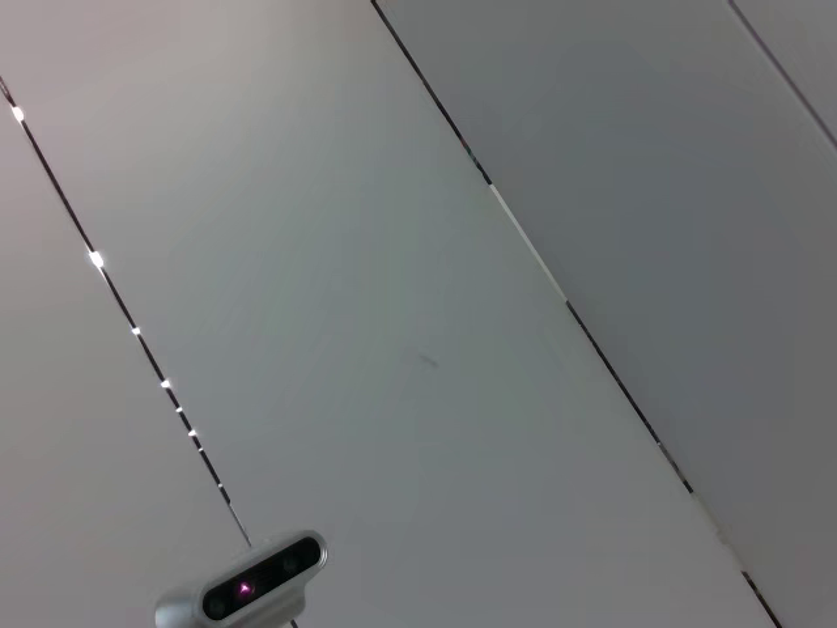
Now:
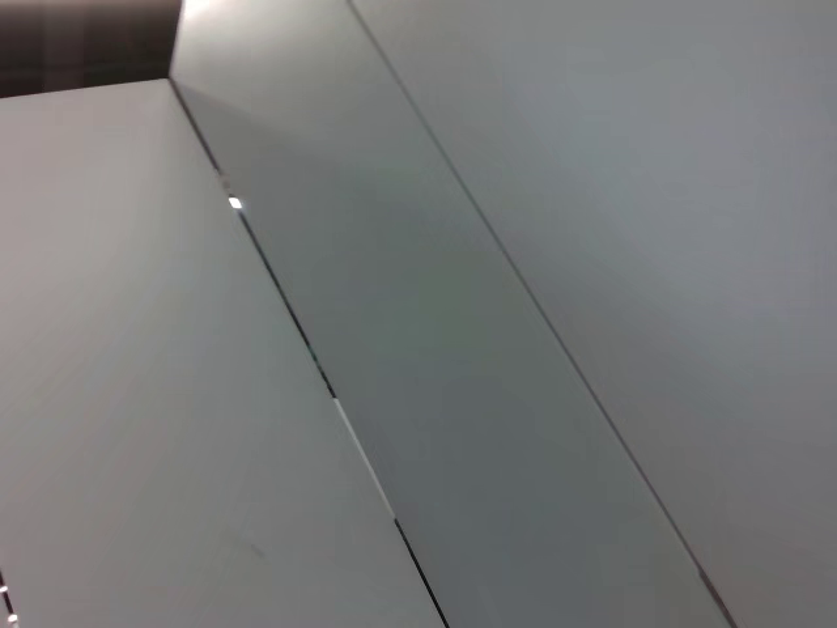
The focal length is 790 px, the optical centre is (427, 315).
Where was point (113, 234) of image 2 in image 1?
[209, 30]
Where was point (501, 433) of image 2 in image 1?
[686, 197]
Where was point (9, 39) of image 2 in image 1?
out of view
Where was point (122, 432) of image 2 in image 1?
[263, 249]
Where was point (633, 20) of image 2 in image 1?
out of view
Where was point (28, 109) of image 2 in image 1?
out of view
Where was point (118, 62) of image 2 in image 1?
out of view
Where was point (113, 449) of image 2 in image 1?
[258, 268]
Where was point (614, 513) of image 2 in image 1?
out of view
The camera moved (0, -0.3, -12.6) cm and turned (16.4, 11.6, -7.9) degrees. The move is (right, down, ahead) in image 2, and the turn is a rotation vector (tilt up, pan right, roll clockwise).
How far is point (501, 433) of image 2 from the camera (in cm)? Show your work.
In image 1: (686, 197)
Lens distortion: small
Without the rotation = (686, 197) rotated by (-16.4, -11.6, 7.9) degrees = (516, 450)
Shift in y = 450 - 433 = 17 px
Pixels from centre = 450 - 315 = 135 px
Depth = (focal length * move down - pixels from centre * move ahead) / shift = (790 * (-0.3) - 135 * (-12.6)) / 17 = (-237 - (-1701)) / 17 = 1464 / 17 = 86.1 cm
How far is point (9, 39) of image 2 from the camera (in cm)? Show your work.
In image 1: out of view, so can't triangulate
Depth ≈ 159.7 cm
